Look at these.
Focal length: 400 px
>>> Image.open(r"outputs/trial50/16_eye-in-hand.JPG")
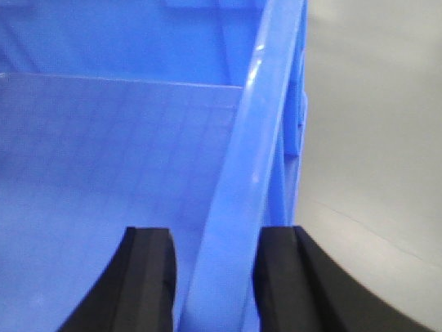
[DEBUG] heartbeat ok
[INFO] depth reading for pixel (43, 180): 0.33 metres
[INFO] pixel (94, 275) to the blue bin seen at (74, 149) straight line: 0.11 metres
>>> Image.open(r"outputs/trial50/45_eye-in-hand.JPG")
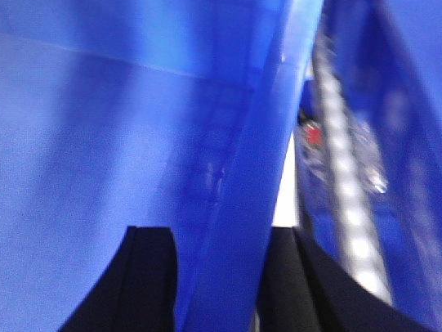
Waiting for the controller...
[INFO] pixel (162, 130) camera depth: 0.32 metres
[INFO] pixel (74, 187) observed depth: 0.30 metres
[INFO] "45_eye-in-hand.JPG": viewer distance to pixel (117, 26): 0.32 metres
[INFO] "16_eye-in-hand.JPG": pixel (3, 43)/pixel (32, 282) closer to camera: pixel (32, 282)
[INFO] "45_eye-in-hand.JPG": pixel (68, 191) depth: 0.29 metres
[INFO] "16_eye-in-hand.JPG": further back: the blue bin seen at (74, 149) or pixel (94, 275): the blue bin seen at (74, 149)
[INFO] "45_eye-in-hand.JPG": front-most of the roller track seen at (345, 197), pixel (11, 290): pixel (11, 290)
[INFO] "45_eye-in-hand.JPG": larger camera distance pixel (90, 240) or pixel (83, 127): pixel (83, 127)
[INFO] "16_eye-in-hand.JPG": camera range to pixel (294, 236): 0.11 metres
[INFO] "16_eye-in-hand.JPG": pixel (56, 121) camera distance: 0.37 metres
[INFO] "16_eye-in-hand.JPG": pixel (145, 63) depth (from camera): 0.33 metres
